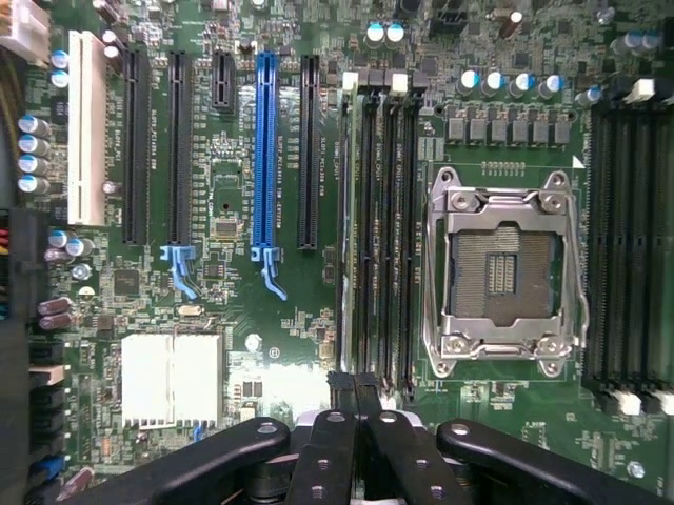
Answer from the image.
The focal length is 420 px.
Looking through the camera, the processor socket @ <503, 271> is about 8.0 inches away.
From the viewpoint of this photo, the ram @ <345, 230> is 7.9 inches away.
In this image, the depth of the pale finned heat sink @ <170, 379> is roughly 7.6 inches.
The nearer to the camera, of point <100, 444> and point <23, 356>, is point <23, 356>.
